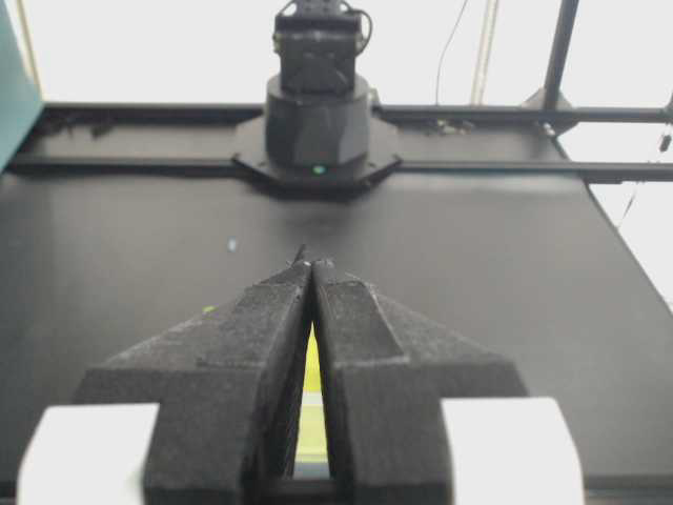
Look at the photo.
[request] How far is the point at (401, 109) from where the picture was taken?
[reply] Approx. 91.9 centimeters.
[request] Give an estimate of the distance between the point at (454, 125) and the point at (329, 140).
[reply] Approx. 28.0 centimeters.
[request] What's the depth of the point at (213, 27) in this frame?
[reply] Approx. 101.3 centimeters.
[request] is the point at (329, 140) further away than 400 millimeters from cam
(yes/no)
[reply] Yes.
